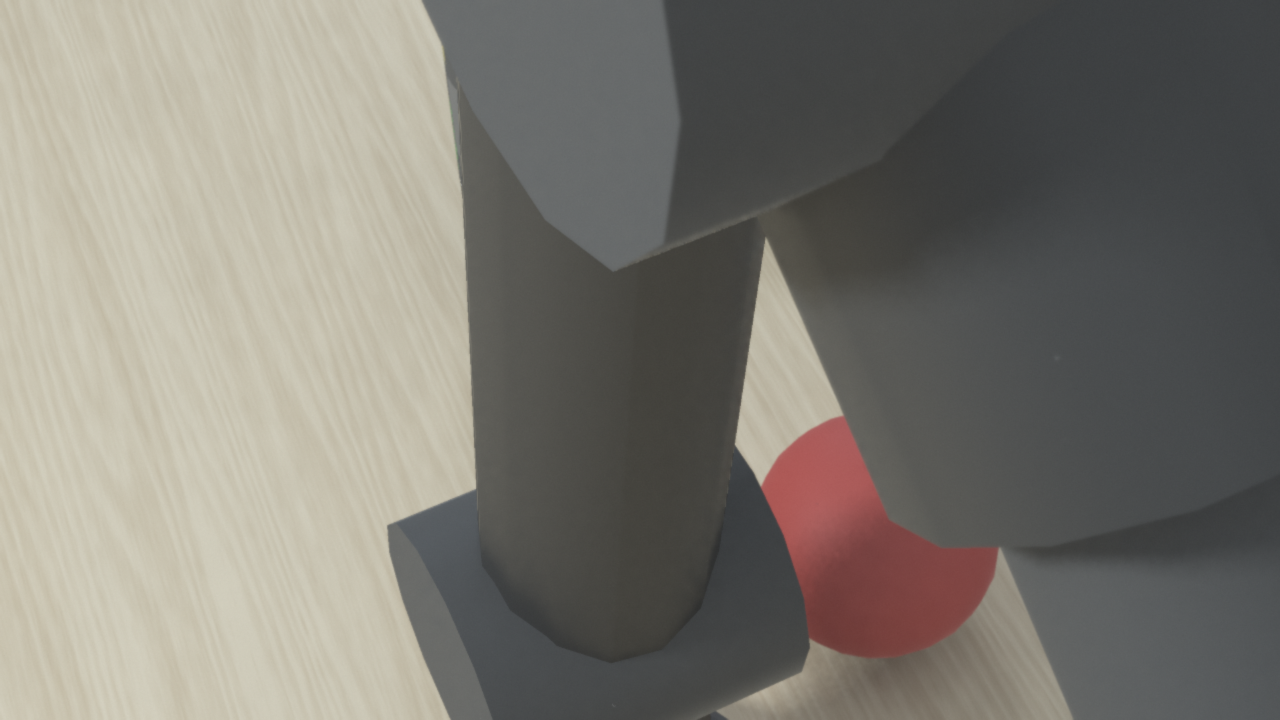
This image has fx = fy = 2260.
Measured from the camera, the farther of the surface at [260, 137] and the surface at [1207, 107] is the surface at [260, 137].
Checking the surface at [1256, 563] against the surface at [832, 403], the one with less depth is the surface at [1256, 563].
In this image, the depth of the surface at [119, 57] is roughly 95.0 cm.
The scene depth at the surface at [957, 550] is 70.1 cm.
